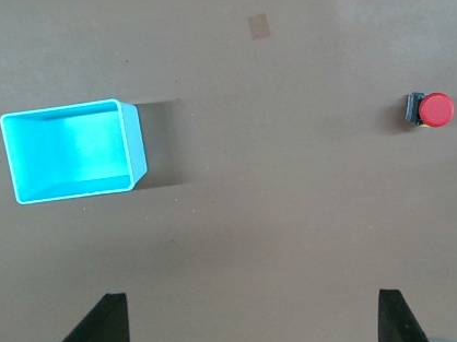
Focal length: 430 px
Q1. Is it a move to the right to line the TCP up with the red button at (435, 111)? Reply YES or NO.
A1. YES

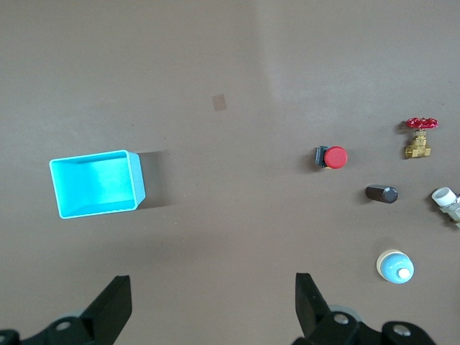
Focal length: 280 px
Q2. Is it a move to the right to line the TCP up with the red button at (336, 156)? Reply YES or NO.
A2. YES

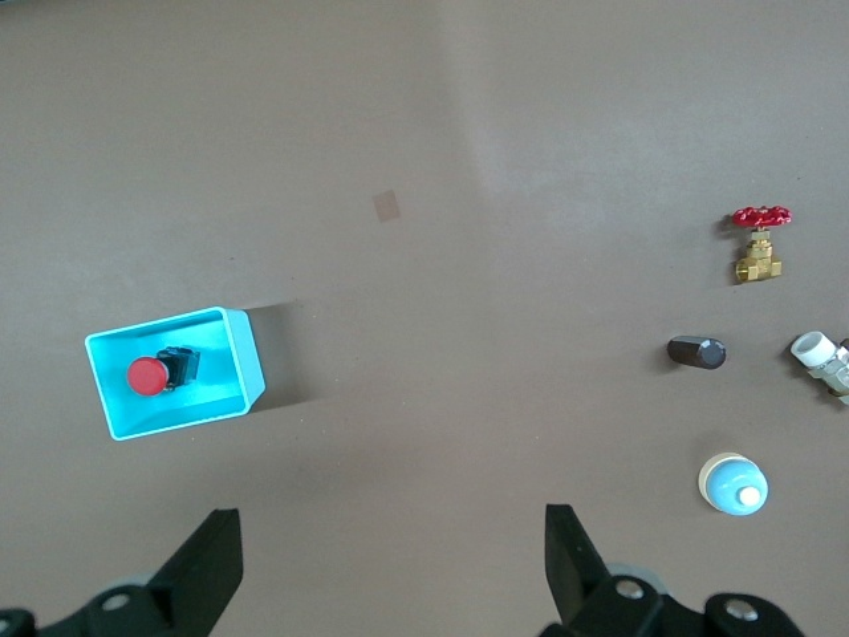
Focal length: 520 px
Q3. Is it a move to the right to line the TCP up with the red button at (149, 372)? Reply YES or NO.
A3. NO

